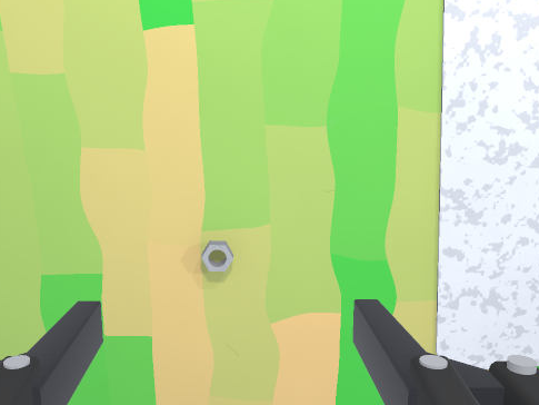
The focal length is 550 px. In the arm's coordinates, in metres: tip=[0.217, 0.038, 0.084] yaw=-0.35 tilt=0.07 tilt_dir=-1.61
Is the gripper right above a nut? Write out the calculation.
Nut: pixel (217, 265)
Spot straight below the gripper: (224, 181)
Gap right in the picture ≈ -0.005 m
Gap up in the picture ≈ -0.049 m
Picture right, in the arm's axes = (cos(yaw), sin(yaw)) = (cos(-0.35), sin(-0.35)) = (0.939, -0.343)
Picture up, in the arm's axes = (-sin(yaw), cos(yaw)) = (0.343, 0.939)
Move = gap right × picture right + gap up × picture up = -0.005 × (0.939, -0.343) + (-0.049) × (0.343, 0.939) = (-0.022, -0.044) m
Goal = tip + move = (0.217, 0.038) + (-0.022, -0.044) = (0.195, -0.006) m
Distance to move = √((-0.022)² + (-0.044)²) = 0.049 m
Lined up (within 0.02 m)? 0.049 ≥ 0.02, so no
